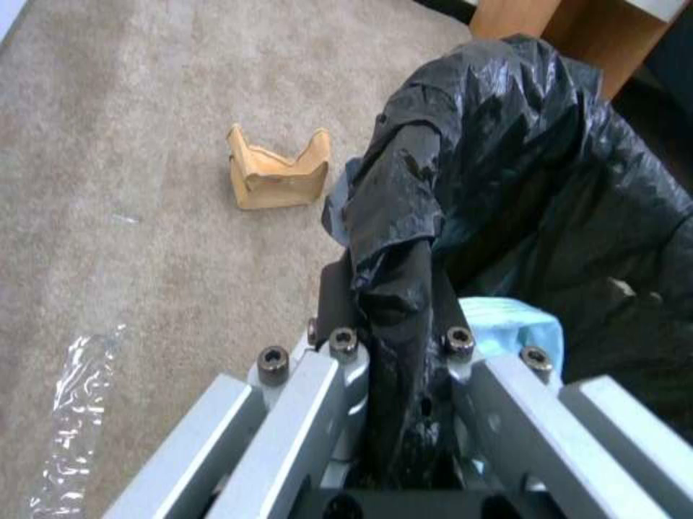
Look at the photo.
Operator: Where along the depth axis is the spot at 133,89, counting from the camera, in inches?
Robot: The range from the camera to the spot at 133,89 is 22.7 in.
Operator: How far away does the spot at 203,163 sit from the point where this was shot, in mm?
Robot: The spot at 203,163 is at a depth of 557 mm.
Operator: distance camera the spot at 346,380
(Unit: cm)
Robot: The spot at 346,380 appears at a camera distance of 8.9 cm.
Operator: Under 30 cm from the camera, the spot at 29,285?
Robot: no
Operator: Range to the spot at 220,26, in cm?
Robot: The camera sees the spot at 220,26 at a depth of 73.9 cm.
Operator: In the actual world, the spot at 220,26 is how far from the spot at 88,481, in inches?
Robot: The real-world distance between the spot at 220,26 and the spot at 88,481 is approximately 26.2 in.
